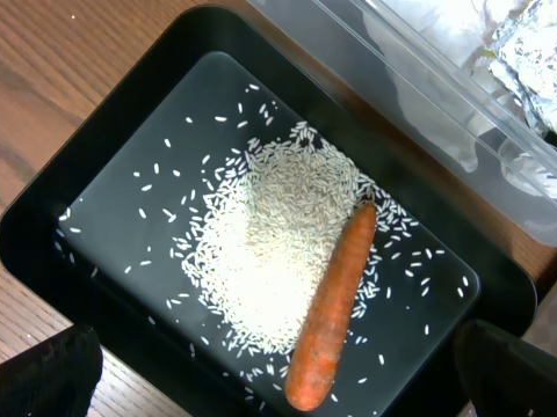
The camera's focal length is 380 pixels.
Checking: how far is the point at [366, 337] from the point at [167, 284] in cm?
13.6 centimeters
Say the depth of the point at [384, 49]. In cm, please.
17.8 centimeters
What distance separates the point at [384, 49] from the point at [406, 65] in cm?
1.3 centimeters
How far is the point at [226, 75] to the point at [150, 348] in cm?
17.9 centimeters
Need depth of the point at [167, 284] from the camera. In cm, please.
24.2 centimeters
